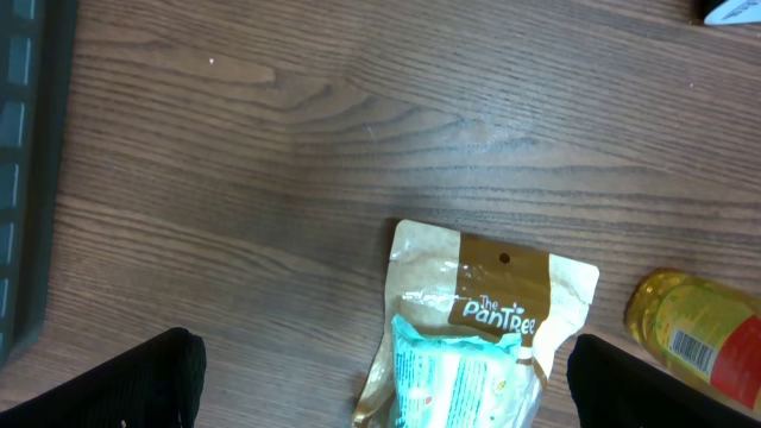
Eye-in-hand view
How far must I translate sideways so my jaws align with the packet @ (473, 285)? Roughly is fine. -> 6 cm right.
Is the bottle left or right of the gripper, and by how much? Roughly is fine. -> 19 cm right.
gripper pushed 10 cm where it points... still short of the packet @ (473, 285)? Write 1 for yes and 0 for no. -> 1
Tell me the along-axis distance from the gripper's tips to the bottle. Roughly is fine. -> 11 cm.
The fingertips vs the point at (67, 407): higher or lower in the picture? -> Higher.
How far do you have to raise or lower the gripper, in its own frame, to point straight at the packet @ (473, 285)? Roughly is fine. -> 8 cm down.
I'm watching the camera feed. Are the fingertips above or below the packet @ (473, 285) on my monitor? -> Below.
